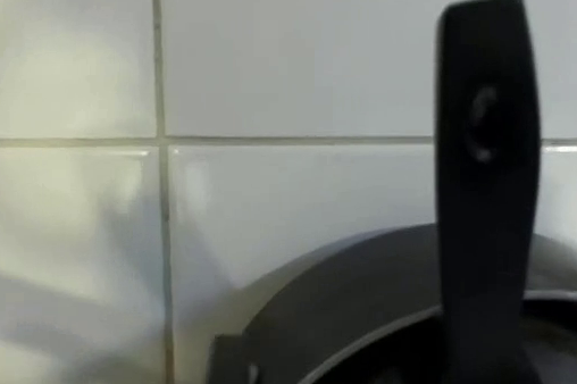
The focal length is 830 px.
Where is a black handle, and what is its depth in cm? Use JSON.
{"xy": [487, 102], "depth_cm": 15.7}
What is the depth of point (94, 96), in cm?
27.4
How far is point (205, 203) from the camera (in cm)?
29.1
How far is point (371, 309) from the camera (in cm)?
24.9
